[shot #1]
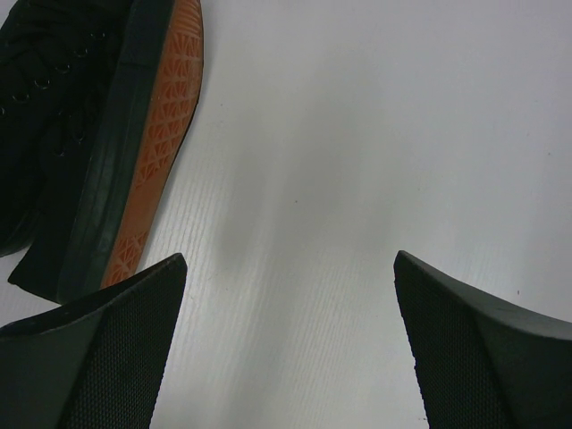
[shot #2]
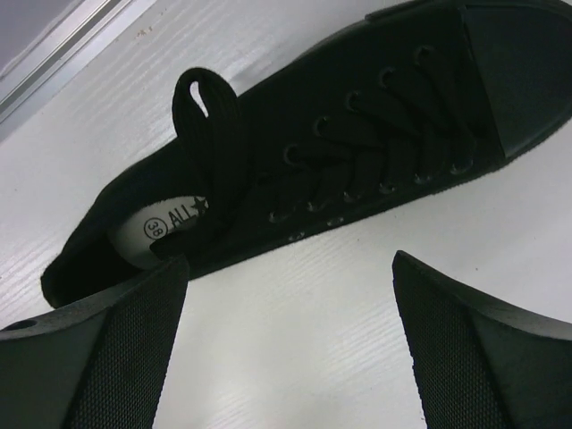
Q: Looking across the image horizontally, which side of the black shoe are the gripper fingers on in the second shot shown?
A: left
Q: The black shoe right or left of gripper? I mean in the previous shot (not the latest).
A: left
